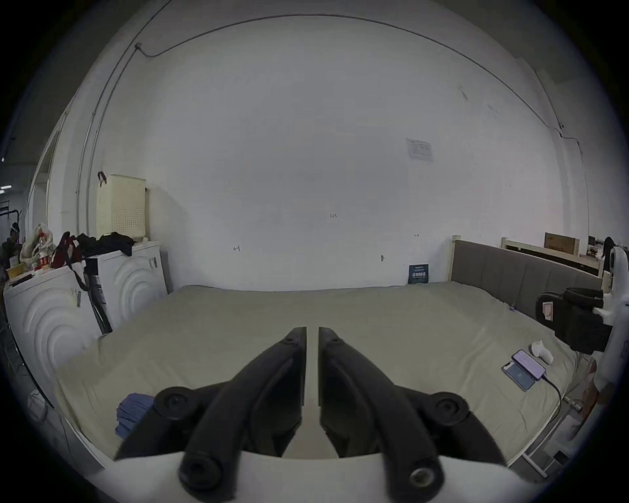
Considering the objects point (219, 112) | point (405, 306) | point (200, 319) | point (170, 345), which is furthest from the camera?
point (219, 112)

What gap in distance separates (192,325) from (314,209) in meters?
0.930

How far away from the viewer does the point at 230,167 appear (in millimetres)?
1079

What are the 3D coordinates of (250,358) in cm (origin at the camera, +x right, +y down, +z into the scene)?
(-20.7, 34.1, 51.4)

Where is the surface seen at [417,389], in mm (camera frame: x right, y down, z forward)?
(278, 371, 359)

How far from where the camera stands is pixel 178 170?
3.469 feet

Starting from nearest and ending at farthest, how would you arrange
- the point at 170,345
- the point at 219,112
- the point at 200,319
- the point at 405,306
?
the point at 170,345 < the point at 200,319 < the point at 405,306 < the point at 219,112

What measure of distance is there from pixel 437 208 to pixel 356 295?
2.935 feet

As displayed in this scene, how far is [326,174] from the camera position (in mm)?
1111

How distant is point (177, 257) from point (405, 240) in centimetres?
167.7

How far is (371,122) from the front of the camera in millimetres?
1057

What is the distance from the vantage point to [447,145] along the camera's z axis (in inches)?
42.70

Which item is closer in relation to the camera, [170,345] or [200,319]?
[170,345]

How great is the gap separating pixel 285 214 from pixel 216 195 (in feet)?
1.645

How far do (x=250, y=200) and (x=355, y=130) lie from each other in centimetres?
84.8

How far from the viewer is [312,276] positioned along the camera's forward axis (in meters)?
1.206

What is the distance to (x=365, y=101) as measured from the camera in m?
1.025

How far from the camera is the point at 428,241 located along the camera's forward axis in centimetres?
120.1

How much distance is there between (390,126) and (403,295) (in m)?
1.157

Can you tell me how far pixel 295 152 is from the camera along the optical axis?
108.2cm

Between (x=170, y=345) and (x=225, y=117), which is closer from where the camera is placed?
(x=170, y=345)

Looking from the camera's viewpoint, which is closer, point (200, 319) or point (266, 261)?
point (200, 319)

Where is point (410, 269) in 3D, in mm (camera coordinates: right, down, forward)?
(694, 126, 1230)
